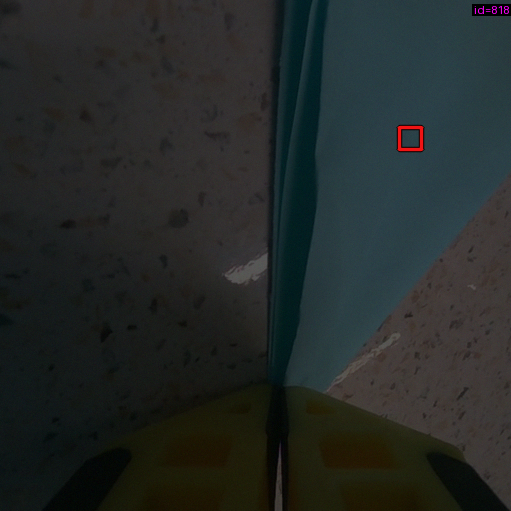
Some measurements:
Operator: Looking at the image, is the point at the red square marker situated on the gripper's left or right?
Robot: right
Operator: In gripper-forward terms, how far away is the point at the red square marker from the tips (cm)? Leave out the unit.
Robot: 2.6
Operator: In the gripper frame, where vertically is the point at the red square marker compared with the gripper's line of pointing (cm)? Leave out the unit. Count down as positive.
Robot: -5.4
